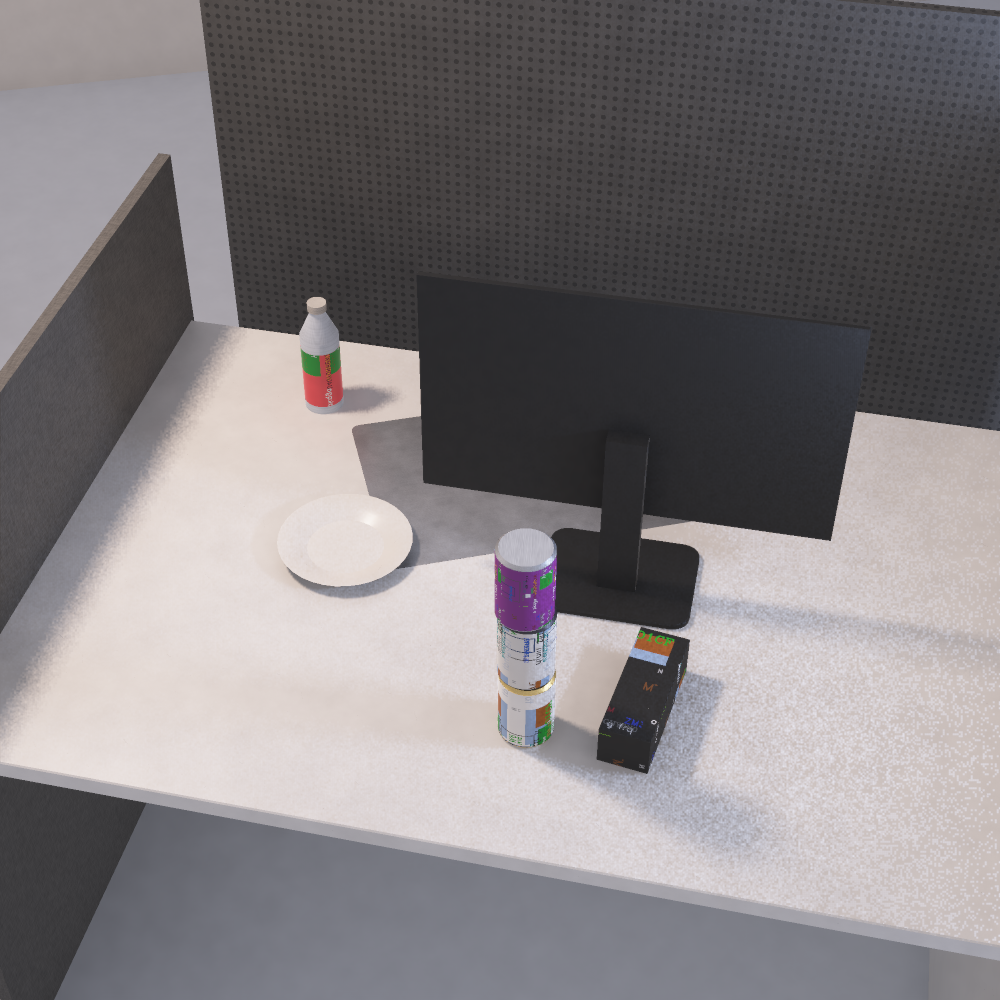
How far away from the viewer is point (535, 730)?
2132 millimetres

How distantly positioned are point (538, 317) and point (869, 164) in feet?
2.76

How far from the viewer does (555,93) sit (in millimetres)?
2705

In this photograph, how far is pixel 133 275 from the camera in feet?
8.46

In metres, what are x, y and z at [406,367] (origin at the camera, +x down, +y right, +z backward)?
(-0.221, -0.156, -2.763)

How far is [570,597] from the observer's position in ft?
7.71

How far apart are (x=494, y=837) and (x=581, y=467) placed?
520 millimetres

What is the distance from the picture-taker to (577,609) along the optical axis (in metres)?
2.33

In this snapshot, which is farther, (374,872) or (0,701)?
(374,872)

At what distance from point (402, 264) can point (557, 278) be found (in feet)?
0.94

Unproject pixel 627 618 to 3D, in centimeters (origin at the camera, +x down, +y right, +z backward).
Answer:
(16.6, 17.9, -231.9)

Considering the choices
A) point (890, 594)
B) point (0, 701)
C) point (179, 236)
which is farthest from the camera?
point (179, 236)

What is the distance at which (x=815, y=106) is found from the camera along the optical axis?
2622mm

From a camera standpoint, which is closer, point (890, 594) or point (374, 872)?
point (890, 594)

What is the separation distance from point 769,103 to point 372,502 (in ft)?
2.95

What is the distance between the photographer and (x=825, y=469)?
7.135ft

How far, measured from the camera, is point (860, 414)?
267.7 cm

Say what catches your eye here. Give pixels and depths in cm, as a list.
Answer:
- bottle (321, 360): 259.7 cm
- can (525, 579): 194.5 cm
